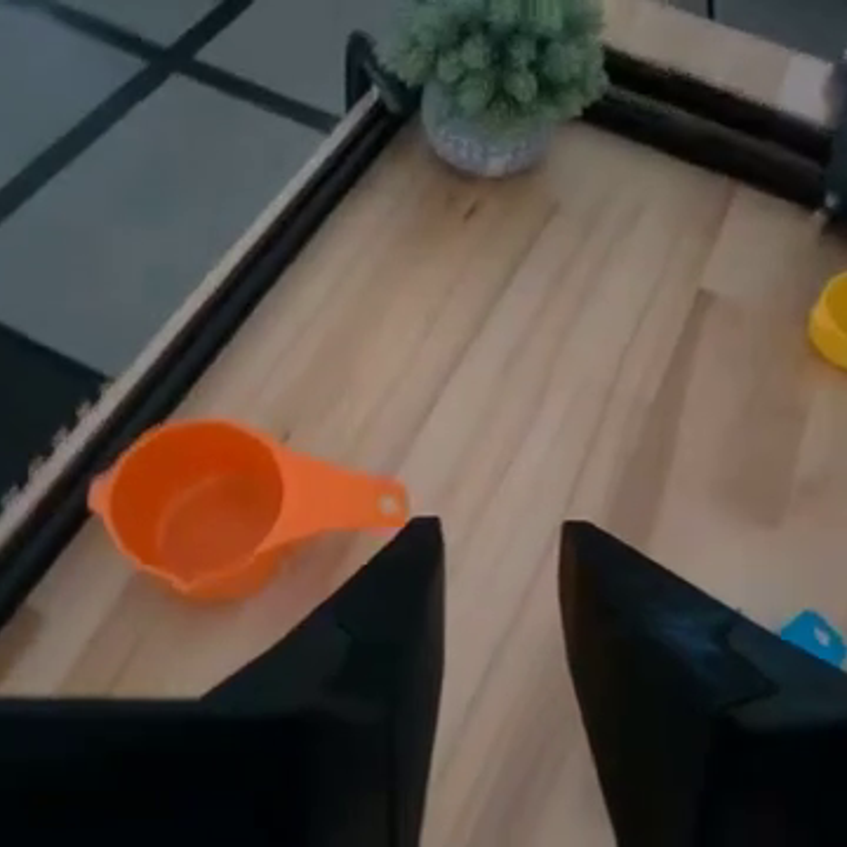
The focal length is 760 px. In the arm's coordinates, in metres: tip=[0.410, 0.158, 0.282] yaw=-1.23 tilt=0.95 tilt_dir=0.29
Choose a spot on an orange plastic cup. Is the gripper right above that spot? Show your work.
Orange plastic cup: at (212, 504)
Spot straight below the gripper: (429, 824)
Gap right in the picture ≈ -0.120 m
Gap up in the picture ≈ 0.151 m
Picture right, in the arm's axes = (cos(yaw), sin(yaw)) = (cos(-1.23), sin(-1.23)) = (0.334, -0.942)
Picture up, in the arm's axes = (-sin(yaw), cos(yaw)) = (0.942, 0.334)
Move = gap right · picture right + gap up · picture up = -0.120 · (0.334, -0.942) + 0.151 · (0.942, 0.334) = (0.102, 0.163) m
Goal = tip + move = (0.410, 0.158) + (0.102, 0.163) = (0.512, 0.321) m
Distance to move = √(0.102² + 0.163²) = 0.192 m
Lined up (within 0.02 m)? 0.192 ≥ 0.02, so no
